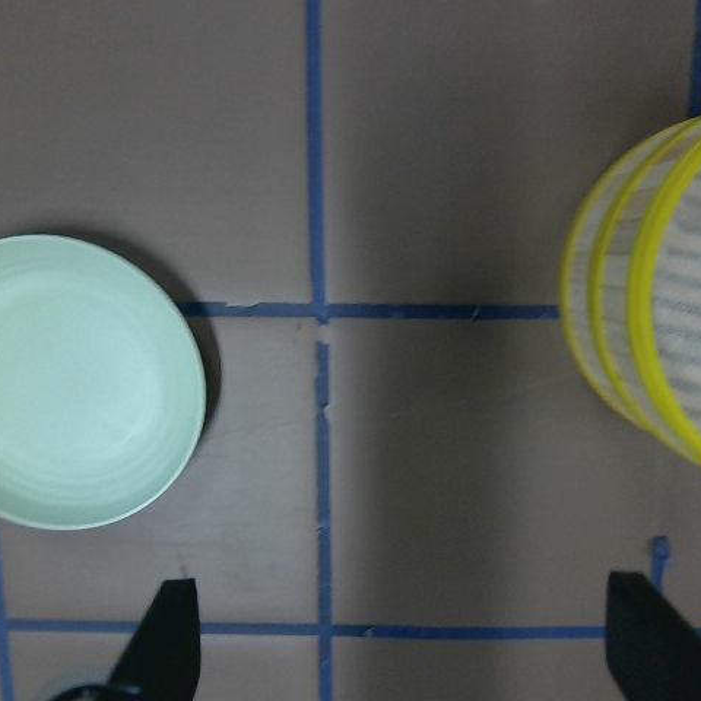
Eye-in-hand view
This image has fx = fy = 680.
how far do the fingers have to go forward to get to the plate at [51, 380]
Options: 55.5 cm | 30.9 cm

30.9 cm

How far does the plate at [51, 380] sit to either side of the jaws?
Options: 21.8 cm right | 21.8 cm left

21.8 cm left

